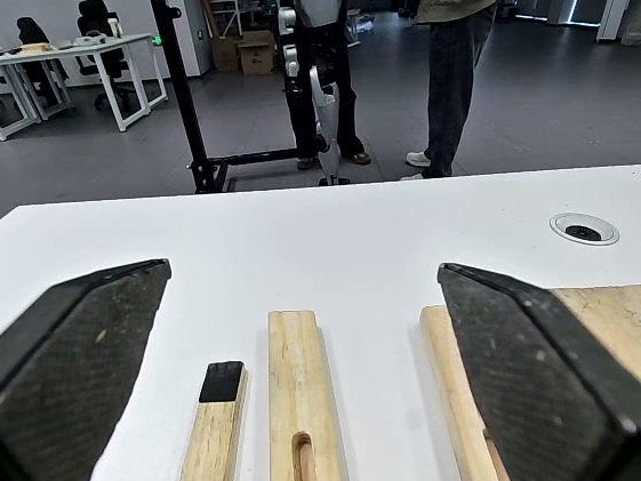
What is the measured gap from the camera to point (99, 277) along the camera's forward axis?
0.071m

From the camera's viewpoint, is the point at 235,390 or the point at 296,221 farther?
the point at 296,221

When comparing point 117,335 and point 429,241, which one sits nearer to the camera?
point 117,335

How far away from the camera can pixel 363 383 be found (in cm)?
23.0

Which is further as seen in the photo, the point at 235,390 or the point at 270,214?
the point at 270,214

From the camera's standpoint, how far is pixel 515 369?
2.47 inches

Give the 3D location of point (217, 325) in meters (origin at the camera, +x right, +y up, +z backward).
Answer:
(-0.085, -0.070, -0.280)

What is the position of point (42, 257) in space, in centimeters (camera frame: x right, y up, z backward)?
(-30.7, -1.9, -37.6)

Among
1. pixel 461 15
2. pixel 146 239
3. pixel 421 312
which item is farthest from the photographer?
pixel 461 15

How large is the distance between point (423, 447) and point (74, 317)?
199mm

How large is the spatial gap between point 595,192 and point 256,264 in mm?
404

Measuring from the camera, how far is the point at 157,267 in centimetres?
8.9

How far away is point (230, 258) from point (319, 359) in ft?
0.577

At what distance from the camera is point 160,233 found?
0.401m

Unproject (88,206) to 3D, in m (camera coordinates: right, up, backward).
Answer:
(-0.317, 0.046, -0.469)

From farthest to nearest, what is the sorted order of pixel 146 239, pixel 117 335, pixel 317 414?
pixel 146 239, pixel 317 414, pixel 117 335

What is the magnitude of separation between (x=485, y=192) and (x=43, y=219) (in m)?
0.564

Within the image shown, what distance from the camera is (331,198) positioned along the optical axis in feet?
1.470

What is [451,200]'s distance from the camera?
1.393 ft

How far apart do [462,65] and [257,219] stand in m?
1.580

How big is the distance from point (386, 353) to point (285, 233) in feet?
0.614

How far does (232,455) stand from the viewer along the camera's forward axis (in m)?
0.187

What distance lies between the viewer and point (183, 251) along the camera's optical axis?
370mm
